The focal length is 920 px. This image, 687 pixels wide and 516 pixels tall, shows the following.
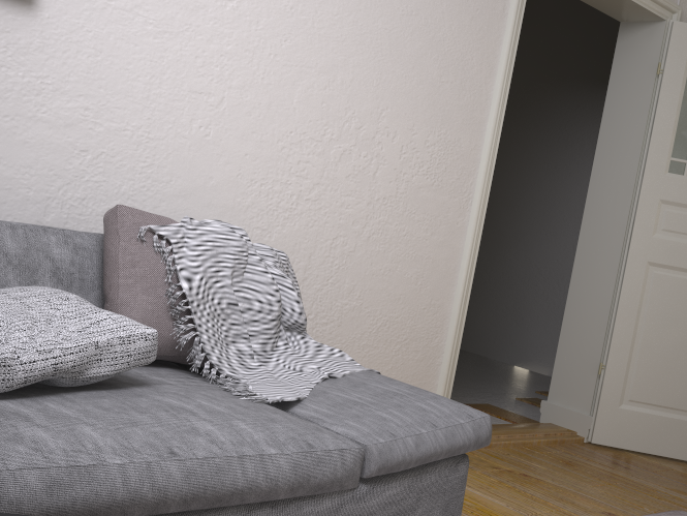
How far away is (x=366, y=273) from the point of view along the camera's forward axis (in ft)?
11.4

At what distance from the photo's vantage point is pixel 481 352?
752 cm

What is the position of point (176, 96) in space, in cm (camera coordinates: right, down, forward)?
(-51, -50, 284)

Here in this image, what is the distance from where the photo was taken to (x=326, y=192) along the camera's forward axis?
10.8 feet

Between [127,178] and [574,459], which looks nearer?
[127,178]

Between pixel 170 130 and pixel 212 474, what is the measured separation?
4.65ft

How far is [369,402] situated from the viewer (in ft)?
7.28

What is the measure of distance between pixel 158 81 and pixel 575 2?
524 cm

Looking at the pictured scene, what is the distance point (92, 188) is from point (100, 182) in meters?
0.03

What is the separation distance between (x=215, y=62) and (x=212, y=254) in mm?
770

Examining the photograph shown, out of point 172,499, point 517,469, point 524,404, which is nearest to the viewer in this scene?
point 172,499

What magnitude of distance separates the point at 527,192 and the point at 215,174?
478 cm

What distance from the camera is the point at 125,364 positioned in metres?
1.96

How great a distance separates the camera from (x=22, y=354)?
176cm

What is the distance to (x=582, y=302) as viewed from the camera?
4728mm

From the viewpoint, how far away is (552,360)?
276 inches

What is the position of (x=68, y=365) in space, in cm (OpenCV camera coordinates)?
(-54, 21, 183)

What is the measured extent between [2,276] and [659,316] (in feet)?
11.0

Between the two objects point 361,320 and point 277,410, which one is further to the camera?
point 361,320

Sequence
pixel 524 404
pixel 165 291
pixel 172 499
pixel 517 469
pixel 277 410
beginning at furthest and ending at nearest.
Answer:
pixel 524 404, pixel 517 469, pixel 165 291, pixel 277 410, pixel 172 499

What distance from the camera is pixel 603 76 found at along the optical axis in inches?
273

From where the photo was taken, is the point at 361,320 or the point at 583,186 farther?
the point at 583,186

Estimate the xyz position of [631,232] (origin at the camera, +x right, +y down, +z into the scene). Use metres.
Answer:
(1.45, -0.13, 4.54)
